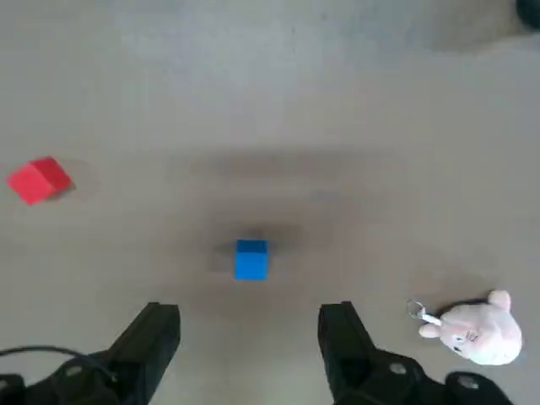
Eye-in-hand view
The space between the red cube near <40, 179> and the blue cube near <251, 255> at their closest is 20 cm.
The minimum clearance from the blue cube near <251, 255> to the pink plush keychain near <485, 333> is 21 cm.
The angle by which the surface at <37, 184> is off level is 2 degrees.
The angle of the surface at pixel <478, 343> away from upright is 48 degrees.
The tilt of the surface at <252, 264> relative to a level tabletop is 12 degrees.
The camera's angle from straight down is 18 degrees.
